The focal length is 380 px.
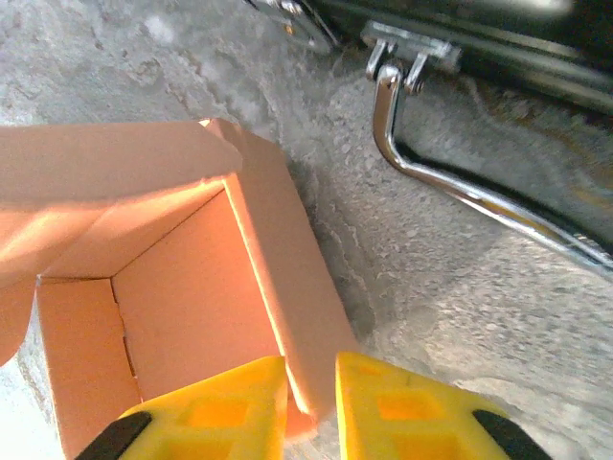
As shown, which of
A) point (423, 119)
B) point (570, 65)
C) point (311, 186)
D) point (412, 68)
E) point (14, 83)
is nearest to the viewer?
point (570, 65)

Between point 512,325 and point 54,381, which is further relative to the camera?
point 54,381

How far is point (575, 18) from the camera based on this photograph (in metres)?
0.07

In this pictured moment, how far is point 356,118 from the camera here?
0.16 meters

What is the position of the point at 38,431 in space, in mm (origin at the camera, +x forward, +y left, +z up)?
(267, 193, -145)

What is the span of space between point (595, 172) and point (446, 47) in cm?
6.1

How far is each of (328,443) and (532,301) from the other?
0.321 feet

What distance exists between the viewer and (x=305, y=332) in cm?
12.0

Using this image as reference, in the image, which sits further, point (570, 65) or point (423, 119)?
point (423, 119)

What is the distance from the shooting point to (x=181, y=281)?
0.18 m

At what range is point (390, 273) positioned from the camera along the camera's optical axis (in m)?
0.15

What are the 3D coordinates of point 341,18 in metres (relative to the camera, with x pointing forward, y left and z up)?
(0.126, -0.011, 0.072)

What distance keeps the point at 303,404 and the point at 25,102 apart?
0.35m

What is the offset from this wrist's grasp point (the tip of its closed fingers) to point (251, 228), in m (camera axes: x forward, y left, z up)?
(0.027, 0.019, 0.036)

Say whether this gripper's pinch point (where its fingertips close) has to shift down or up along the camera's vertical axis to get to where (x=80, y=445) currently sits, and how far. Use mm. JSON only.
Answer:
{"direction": "down", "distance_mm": 64}

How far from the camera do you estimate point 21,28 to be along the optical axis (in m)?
0.32

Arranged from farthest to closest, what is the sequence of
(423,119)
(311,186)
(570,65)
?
(311,186) > (423,119) > (570,65)

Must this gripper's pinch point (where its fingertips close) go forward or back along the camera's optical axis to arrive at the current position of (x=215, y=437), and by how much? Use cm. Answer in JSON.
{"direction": "back", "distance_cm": 3.5}

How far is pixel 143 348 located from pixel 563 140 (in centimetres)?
21.1

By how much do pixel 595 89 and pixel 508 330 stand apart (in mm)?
76

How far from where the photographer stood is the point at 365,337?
0.15 metres

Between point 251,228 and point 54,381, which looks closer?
point 251,228

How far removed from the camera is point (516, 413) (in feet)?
0.40

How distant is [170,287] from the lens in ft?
0.62

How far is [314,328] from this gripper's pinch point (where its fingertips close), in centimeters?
3.2

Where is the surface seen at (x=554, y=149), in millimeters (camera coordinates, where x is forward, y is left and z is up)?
(121, -80, 27)

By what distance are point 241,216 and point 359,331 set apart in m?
0.07
